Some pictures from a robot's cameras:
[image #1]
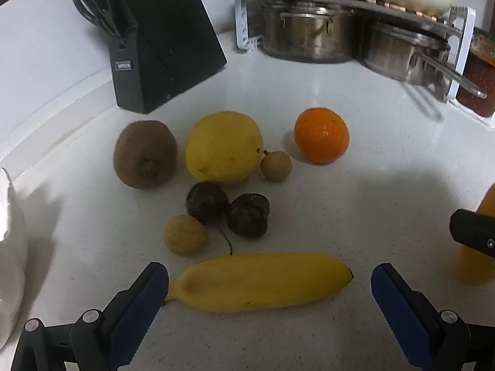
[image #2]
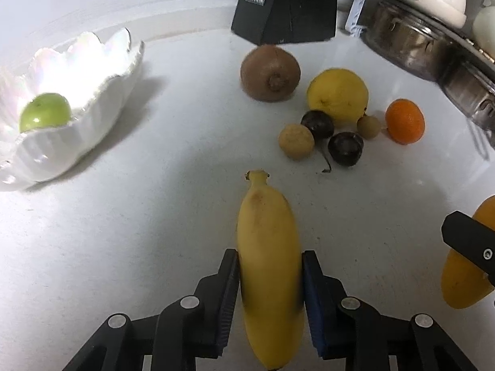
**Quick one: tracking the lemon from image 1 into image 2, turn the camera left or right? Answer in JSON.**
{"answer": "right"}

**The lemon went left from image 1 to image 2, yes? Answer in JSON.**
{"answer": "no"}

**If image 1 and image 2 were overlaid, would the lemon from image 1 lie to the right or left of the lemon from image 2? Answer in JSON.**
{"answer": "left"}

